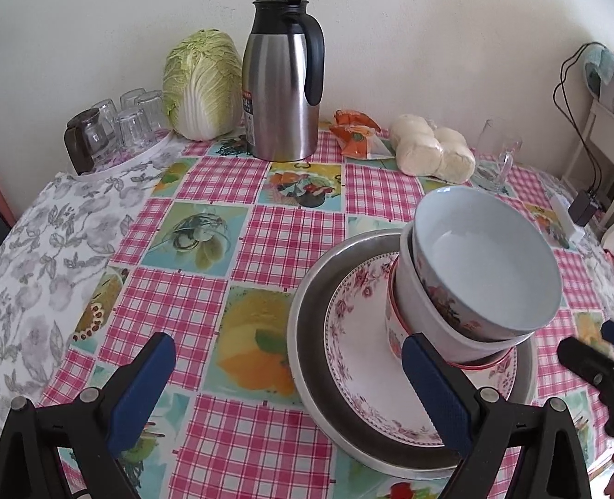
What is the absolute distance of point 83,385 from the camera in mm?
194

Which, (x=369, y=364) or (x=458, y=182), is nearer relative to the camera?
(x=369, y=364)

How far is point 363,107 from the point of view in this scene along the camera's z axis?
560 mm

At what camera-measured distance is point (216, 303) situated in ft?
0.902

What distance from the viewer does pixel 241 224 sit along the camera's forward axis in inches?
13.74

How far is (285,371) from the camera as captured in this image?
235mm

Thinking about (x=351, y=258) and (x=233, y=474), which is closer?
(x=233, y=474)

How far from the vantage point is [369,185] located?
41.2 centimetres

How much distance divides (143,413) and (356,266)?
0.694ft

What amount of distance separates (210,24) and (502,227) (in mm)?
615

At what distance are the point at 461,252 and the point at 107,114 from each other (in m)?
0.658

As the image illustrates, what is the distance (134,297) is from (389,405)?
276 millimetres

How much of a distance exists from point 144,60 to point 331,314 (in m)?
0.676

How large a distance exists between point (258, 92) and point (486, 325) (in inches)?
15.77

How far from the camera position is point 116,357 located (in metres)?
0.223

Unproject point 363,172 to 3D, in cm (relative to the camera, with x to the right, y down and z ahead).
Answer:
(9.0, -12.2, 43.3)

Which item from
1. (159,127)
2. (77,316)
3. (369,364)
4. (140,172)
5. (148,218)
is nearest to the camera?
(369,364)

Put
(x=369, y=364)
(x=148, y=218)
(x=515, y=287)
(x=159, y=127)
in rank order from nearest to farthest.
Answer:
1. (x=515, y=287)
2. (x=369, y=364)
3. (x=148, y=218)
4. (x=159, y=127)

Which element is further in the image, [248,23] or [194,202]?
[248,23]

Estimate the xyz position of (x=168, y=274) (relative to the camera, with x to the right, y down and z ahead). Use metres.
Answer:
(-0.156, 0.028, 0.293)

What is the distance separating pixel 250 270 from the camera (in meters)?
0.305

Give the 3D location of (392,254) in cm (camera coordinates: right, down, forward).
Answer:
(8.1, 0.5, 26.0)

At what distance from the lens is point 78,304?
254 millimetres
